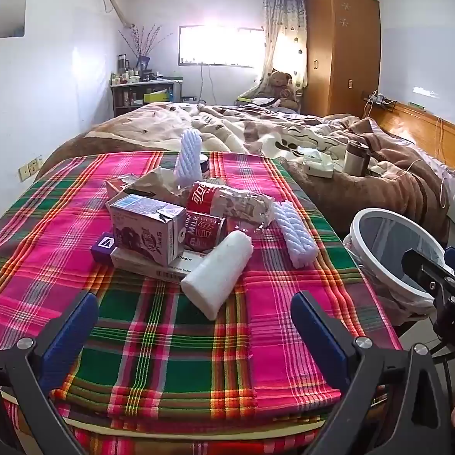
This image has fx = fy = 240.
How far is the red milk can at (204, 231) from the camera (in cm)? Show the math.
Actual size ≈ 4.1 cm
Opposite edges: (201, 252), (207, 214)
Size in the image = √((207 - 201)² + (252 - 214)²) = 38 px
Distance = focal length × actual size / size in the image = 240 × 4.1 / 38 = 25.9 cm
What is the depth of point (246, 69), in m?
2.250
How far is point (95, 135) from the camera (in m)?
0.759
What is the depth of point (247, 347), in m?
0.179
